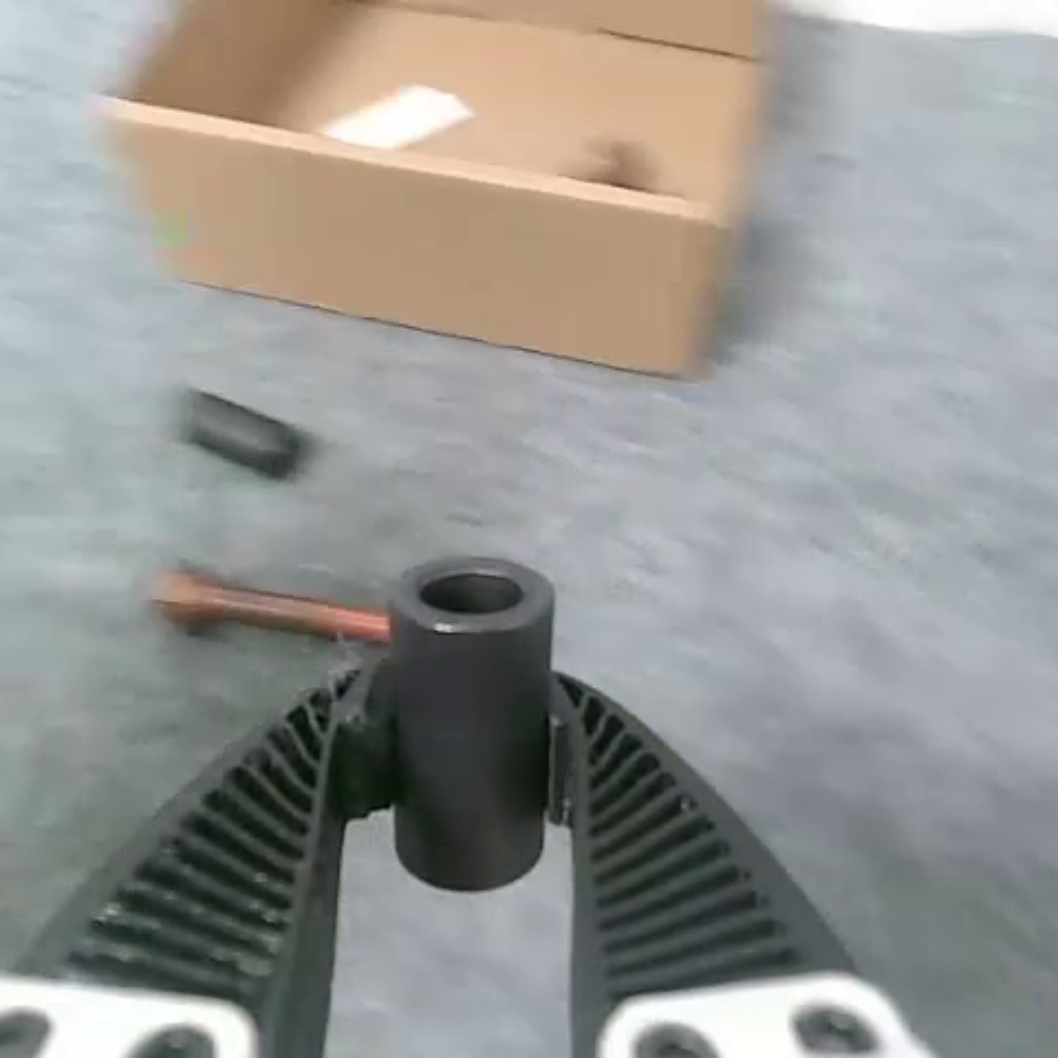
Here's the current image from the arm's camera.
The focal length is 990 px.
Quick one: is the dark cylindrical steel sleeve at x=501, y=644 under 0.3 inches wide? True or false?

false

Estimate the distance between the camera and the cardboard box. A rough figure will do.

roughly 12 inches

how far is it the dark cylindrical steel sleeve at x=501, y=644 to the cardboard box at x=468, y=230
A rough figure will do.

roughly 8 inches

